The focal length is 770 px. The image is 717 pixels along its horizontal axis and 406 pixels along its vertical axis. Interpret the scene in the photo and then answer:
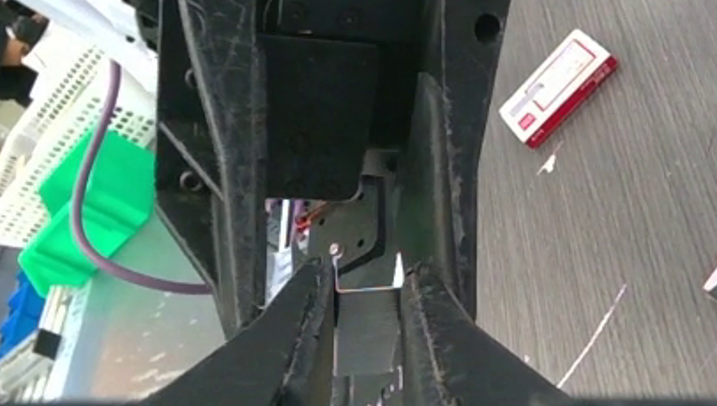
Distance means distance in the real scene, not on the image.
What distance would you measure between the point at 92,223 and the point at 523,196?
53.7 centimetres

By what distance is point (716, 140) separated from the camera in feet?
1.150

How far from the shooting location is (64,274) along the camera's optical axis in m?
0.858

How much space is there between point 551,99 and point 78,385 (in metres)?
0.561

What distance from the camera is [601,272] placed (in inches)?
14.42

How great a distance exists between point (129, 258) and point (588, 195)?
1.846ft

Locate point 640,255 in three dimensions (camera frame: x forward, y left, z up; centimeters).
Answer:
(35.4, -13.2, -2.4)

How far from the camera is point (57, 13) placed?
1.439ft

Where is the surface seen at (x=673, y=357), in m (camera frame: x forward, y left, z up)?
(0.318, -0.133, -0.065)

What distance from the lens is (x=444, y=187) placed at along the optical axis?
17.3cm

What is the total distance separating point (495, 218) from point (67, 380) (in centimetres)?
53.9

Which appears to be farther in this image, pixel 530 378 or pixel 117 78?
pixel 117 78

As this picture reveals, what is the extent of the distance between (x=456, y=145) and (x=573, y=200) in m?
0.240

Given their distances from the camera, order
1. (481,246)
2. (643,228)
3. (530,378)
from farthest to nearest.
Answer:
1. (481,246)
2. (643,228)
3. (530,378)

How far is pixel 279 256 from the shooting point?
59.1 cm

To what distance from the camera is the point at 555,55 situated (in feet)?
1.459

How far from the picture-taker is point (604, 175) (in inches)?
15.44

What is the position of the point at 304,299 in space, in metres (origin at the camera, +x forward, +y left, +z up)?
(0.117, 0.008, -0.015)

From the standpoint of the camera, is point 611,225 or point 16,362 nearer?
point 611,225

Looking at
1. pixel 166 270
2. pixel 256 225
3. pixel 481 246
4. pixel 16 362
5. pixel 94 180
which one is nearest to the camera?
pixel 256 225

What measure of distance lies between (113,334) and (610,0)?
556mm

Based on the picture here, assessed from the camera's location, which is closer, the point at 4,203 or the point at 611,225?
the point at 611,225

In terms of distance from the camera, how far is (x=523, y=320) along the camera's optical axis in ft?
1.272
